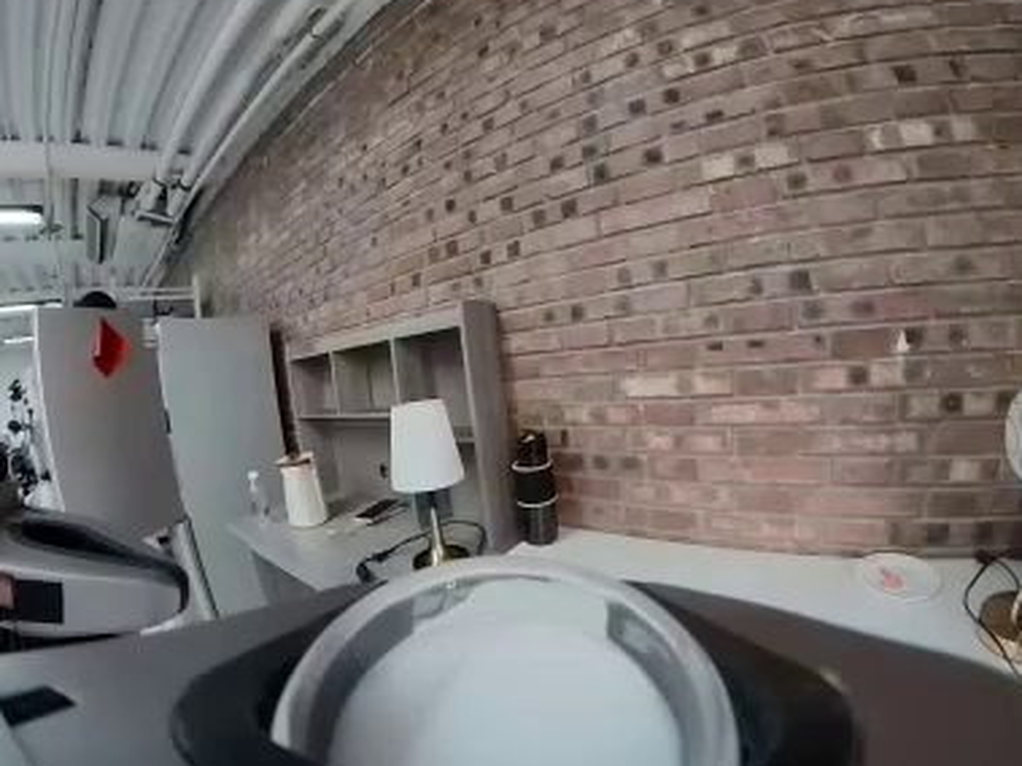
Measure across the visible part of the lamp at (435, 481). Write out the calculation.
True size: about 14.0 cm
Opposite edges: (392, 484), (459, 480)
Apparent size = sqrt((459 - 392)^2 + (484 - 480)^2) = 67 px
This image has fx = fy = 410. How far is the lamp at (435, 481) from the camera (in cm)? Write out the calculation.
Depth = focal length * true size / apparent size = 410 * 14.0 / 67 = 85.7 cm
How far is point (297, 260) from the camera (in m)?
1.641
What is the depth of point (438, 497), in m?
1.164
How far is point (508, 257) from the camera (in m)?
0.991
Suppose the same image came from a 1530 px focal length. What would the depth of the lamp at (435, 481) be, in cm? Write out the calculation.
Depth = focal length * true size / apparent size = 1530 * 14.0 / 67 = 319.7 cm
